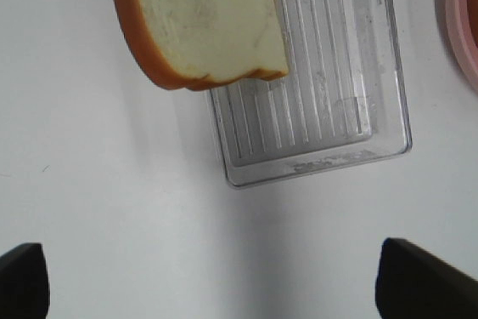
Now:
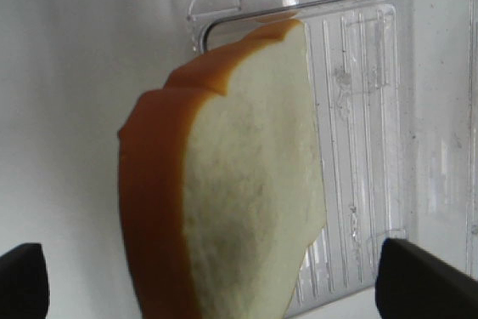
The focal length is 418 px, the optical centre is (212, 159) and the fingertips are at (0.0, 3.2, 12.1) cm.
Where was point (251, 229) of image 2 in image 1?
[187, 1]
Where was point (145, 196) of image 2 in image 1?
out of view
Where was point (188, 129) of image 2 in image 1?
out of view
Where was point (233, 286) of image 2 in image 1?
[169, 17]
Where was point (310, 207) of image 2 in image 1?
[261, 40]
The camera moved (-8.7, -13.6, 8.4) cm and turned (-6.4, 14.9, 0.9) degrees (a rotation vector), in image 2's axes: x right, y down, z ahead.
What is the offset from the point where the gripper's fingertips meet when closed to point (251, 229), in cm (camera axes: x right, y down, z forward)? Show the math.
Match in image 1: (187, 1)
Lens distortion: small
Without the rotation = (187, 1) rotated by (6.4, -14.9, -0.9) degrees = (66, -64)
Parallax in y = -64 - 229 = -293 px
Pixels from centre = -64 - 159 = -223 px
Depth = (focal length * move down - pixels from centre * move ahead) / parallax = (418 * (-13.6) - (-223) * 8.4) / (-293) = (-5684.8 - (-1873.2)) / (-293) = -3811.6 / (-293) = 13.0 cm
Right of the camera = (x - centre x) * depth / focal length = (251 - 212) * 13.0 / 418 = 1.2 cm
Down from the camera = (y - centre y) * depth / focal length = (229 - 159) * 13.0 / 418 = 2.2 cm
From the fingertips = (right, down, depth) - fingertips = (1.2, 2.2, 13.0) - (0.0, 3.2, 12.1) = (1.2, -1.0, 0.9) cm
Between the fingers? maybe
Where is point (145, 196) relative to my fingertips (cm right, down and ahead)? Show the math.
Match in image 1: out of view, so can't triangulate
Estimated depth ~ 10.3 cm
Right of the camera = (x - centre x) * depth / focal length = (145 - 212) * 10.3 / 418 = -1.7 cm
Down from the camera = (y - centre y) * depth / focal length = (196 - 159) * 10.3 / 418 = 0.9 cm
From the fingertips = (right, down, depth) - fingertips = (-1.7, 0.9, 10.3) - (0.0, 3.2, 12.1) = (-1.7, -2.3, -1.8) cm
Between the fingers? no
